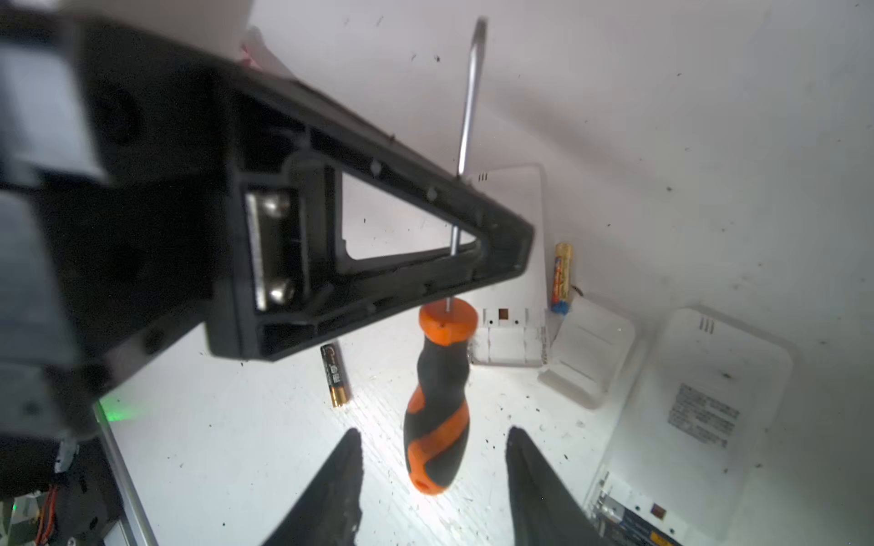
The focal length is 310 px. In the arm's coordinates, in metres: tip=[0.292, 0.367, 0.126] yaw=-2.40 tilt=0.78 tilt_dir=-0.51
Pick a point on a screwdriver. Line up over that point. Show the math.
Screwdriver: at (439, 406)
Going straight down, the gripper lands at: (444, 432)
Offset right in the image ~ -0.001 m
Offset up in the image ~ 0.008 m
Image right, in the arm's axes = (cos(yaw), sin(yaw)) = (cos(-2.40), sin(-2.40)) = (-0.737, -0.675)
Image up, in the arm's axes = (-sin(yaw), cos(yaw)) = (0.675, -0.737)
Move = offset right * image right + offset up * image up = -0.001 * (-0.737, -0.675) + 0.008 * (0.675, -0.737) = (0.006, -0.005) m
New position = tip + move = (0.292, 0.367) + (0.006, -0.005) = (0.298, 0.362) m
Distance to move = sqrt(0.006**2 + (-0.005)**2) = 0.008 m
Lined up already (within 0.02 m)? 0.008 < 0.02, so yes
